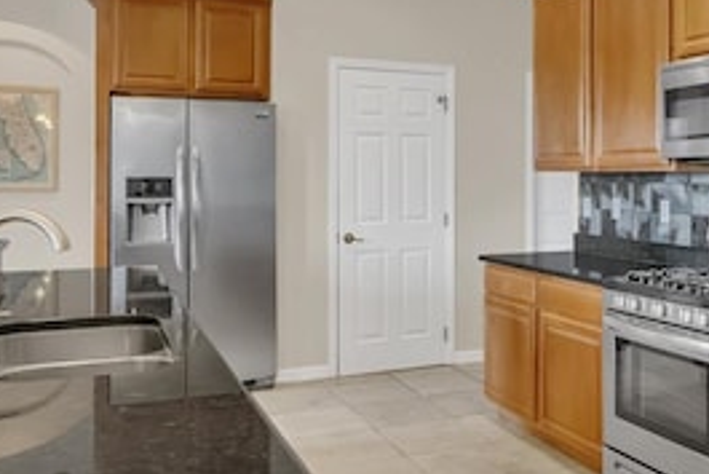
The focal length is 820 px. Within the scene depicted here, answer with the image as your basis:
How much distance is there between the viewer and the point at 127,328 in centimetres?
243

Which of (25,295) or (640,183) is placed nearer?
(25,295)

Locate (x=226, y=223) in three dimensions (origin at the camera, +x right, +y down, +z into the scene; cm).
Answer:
(-71, -10, 497)

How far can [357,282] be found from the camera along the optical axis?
208 inches

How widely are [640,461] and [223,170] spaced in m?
2.92

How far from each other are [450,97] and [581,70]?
157 cm

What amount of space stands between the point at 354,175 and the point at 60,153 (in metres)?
3.06

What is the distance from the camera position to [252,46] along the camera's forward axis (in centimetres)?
516

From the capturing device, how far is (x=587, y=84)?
3840mm

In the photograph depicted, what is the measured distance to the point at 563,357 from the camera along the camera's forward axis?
3.56 m

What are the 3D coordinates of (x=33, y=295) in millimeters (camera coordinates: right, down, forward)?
(-981, 168, 2818)

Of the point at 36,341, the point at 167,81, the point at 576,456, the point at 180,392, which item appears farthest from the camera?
the point at 167,81

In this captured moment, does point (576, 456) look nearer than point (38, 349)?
No

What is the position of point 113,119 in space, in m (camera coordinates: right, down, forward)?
(-1.32, -0.69, 4.86)

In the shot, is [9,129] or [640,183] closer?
[640,183]

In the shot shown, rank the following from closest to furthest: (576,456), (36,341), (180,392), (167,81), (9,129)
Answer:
(180,392) → (36,341) → (576,456) → (167,81) → (9,129)

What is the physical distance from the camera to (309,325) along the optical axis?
17.1ft

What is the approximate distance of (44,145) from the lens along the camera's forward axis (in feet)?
23.3

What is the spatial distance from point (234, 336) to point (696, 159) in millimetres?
2920

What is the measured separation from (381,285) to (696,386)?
2.84 meters

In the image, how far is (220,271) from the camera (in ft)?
16.3

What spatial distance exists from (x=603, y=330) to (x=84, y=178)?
203 inches

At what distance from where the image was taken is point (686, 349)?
8.81 ft
